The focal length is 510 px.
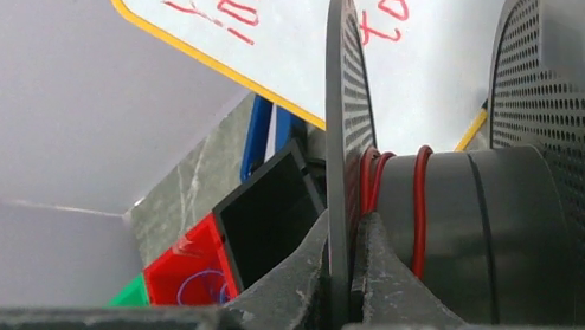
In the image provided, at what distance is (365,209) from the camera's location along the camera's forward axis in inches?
5.47

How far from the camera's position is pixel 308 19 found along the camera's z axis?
13.99 inches

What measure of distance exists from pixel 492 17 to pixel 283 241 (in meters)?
0.301

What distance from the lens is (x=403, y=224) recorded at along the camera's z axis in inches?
6.30

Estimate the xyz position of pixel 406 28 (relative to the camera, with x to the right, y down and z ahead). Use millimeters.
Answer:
(83, -98, 360)

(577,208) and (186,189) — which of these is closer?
(577,208)

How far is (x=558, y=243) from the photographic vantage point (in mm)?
150

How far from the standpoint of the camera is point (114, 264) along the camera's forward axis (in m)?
0.729

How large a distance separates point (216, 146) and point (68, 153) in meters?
0.166

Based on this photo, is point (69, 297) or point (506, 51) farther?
point (69, 297)

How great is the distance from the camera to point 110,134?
2.068 ft

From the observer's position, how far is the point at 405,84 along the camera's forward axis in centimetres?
37.6

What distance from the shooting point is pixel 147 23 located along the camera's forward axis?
35.3 cm

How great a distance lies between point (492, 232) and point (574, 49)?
0.061m

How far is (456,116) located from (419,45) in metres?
0.065

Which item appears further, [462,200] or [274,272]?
[462,200]

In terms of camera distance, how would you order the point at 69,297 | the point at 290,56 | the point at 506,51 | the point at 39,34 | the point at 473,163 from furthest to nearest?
the point at 69,297 > the point at 39,34 > the point at 290,56 > the point at 506,51 > the point at 473,163

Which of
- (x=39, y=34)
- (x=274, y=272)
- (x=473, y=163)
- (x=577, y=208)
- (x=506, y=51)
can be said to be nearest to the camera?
(x=274, y=272)

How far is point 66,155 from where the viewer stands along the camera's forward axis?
64.0 centimetres

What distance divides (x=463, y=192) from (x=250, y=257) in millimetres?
350

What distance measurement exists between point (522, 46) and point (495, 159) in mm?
44

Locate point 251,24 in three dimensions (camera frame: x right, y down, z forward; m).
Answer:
(-0.026, -0.096, 0.355)

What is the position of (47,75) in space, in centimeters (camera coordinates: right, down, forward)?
(-23.2, -8.7, 53.3)
